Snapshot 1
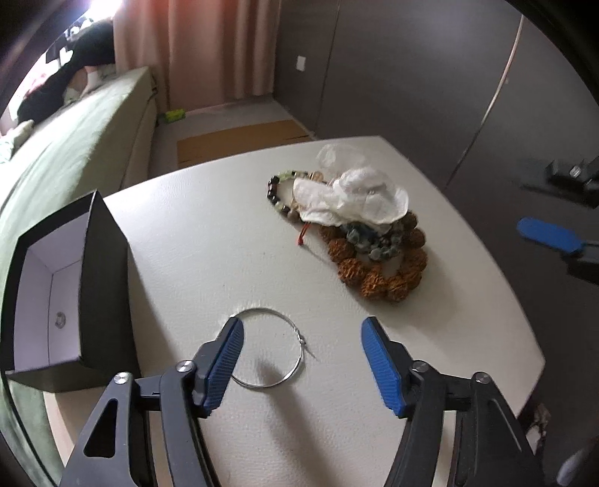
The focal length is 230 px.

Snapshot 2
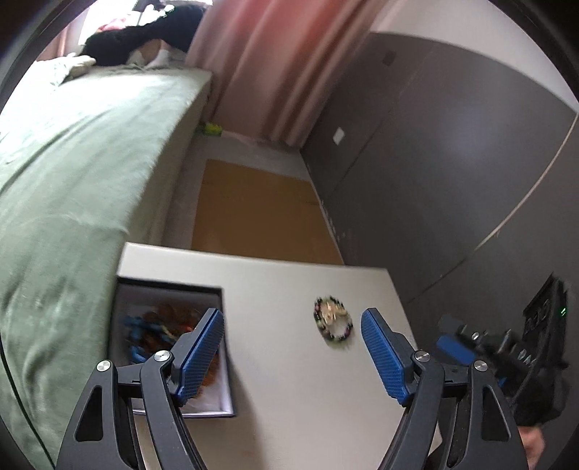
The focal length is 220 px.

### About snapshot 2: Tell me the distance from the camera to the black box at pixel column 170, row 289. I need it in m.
Relative to the camera, the black box at pixel column 170, row 289 sits at a depth of 0.178 metres.

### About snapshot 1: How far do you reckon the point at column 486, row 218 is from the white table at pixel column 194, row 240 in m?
Between the point at column 486, row 218 and the white table at pixel column 194, row 240, the distance is 0.624 metres.

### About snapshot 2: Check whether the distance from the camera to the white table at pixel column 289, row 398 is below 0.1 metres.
No.

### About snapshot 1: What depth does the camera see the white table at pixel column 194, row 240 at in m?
The white table at pixel column 194, row 240 has a depth from the camera of 0.162 metres.

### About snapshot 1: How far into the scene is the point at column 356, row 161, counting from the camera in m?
Along the camera's viewing axis, the point at column 356, row 161 is 0.172 metres out.

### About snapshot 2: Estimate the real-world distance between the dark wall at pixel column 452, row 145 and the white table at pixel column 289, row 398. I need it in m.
The direct distance between the dark wall at pixel column 452, row 145 and the white table at pixel column 289, row 398 works out to 0.856 metres.

